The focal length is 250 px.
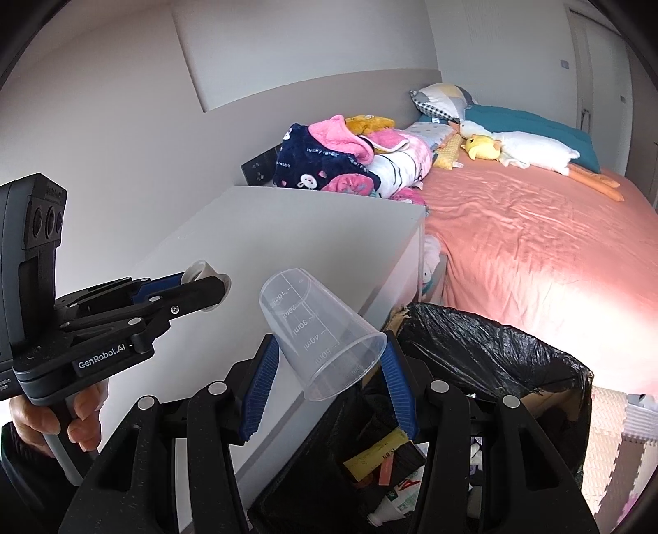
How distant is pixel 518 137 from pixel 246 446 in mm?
1624

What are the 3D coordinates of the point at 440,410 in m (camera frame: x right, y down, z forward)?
(0.034, 0.041, 0.065)

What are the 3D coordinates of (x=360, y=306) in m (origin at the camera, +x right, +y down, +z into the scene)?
(0.031, 0.030, 0.250)

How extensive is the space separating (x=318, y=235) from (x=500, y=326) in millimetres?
284

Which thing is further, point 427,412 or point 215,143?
point 215,143

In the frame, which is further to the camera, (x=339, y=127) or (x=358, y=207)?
(x=339, y=127)

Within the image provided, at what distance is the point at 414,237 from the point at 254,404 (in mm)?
313

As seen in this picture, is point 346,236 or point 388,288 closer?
point 388,288

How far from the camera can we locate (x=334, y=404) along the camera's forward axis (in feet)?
0.865

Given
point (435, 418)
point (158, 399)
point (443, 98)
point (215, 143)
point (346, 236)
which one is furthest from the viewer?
point (443, 98)

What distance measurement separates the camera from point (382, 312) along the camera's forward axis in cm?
30.6

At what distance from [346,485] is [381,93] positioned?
1.512 metres

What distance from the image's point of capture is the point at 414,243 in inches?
13.48

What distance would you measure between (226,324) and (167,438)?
0.221m

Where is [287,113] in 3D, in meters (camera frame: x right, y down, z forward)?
(-0.130, -0.508, 0.660)

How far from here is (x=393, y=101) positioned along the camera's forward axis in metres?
1.163

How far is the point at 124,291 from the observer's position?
5.46 inches

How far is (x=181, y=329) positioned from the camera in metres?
0.280

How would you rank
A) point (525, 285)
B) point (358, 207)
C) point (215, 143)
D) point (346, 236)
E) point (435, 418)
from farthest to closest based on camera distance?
point (525, 285) > point (215, 143) > point (358, 207) > point (346, 236) > point (435, 418)

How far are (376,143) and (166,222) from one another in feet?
2.128

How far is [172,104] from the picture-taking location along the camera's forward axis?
0.385m

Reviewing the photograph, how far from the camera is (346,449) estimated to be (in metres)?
0.327

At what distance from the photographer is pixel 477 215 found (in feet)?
2.439
